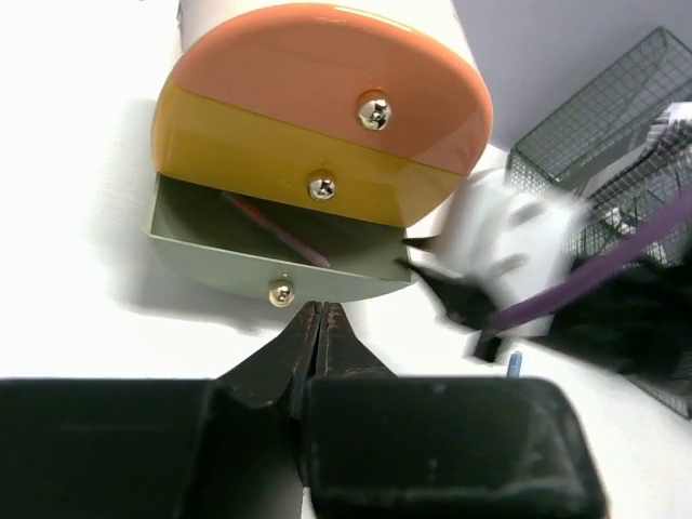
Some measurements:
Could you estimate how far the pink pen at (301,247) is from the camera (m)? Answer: 0.356 metres
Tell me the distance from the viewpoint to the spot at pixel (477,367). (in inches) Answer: 18.9 inches
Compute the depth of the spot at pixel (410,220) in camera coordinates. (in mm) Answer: 373 millimetres
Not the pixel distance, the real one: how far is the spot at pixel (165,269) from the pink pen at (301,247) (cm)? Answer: 12.1 centimetres
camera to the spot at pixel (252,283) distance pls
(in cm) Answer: 34.2 centimetres
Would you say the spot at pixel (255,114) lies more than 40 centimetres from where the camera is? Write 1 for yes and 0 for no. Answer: 0
